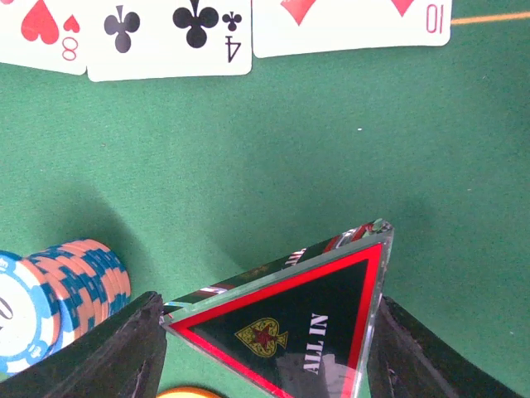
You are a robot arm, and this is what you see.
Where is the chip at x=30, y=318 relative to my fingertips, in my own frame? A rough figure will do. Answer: left by 7 cm / down by 1 cm / forward by 0 cm
